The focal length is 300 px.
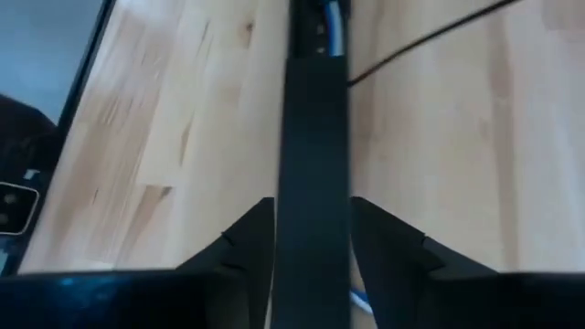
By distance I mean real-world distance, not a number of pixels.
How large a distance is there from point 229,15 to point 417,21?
0.195 m

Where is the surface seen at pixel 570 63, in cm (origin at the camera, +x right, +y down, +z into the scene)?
(23.3, -8.4, 24.5)

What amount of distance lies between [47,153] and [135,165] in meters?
0.100

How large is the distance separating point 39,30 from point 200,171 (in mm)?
318

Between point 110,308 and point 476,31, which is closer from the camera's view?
point 110,308

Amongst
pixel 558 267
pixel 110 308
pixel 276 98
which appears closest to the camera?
pixel 110 308

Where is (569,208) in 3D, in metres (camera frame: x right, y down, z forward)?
(0.205, 0.032, 0.216)

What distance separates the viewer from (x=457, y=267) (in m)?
0.061

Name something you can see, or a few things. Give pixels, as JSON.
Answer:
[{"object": "flat black cover", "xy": [314, 137]}]

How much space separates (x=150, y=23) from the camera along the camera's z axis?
34.3 cm

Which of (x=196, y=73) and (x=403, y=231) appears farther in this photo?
(x=196, y=73)

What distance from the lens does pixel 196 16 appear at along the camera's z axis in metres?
0.334

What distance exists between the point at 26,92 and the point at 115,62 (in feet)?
0.382

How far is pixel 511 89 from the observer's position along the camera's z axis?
0.247 metres

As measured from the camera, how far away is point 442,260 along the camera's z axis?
0.209ft

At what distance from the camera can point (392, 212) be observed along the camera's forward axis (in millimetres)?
235

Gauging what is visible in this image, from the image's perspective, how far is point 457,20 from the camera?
0.892ft

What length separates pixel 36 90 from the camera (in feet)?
1.127
